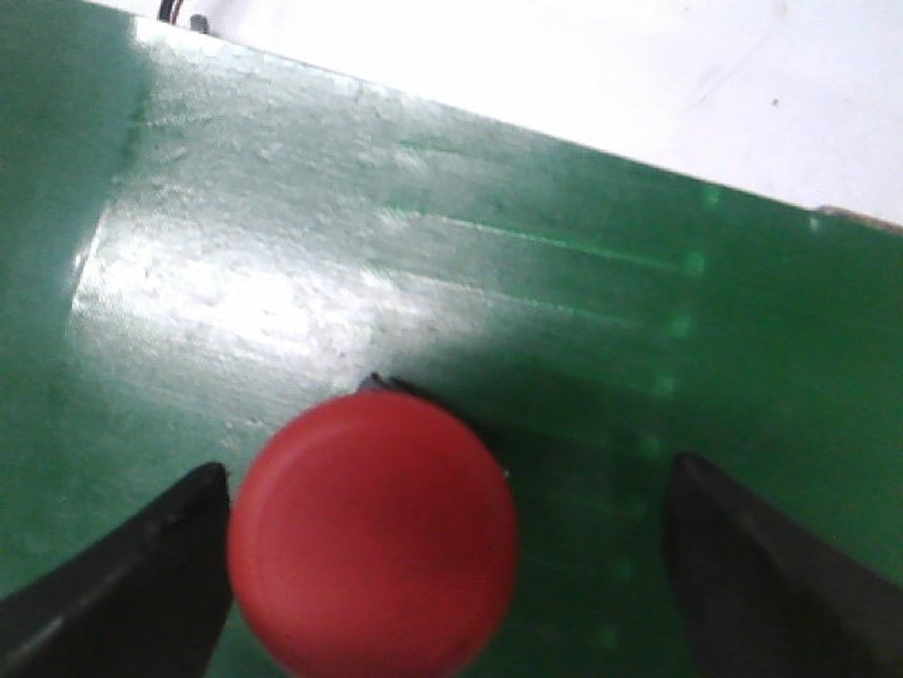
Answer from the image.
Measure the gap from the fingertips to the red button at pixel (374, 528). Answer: 3.6 cm.
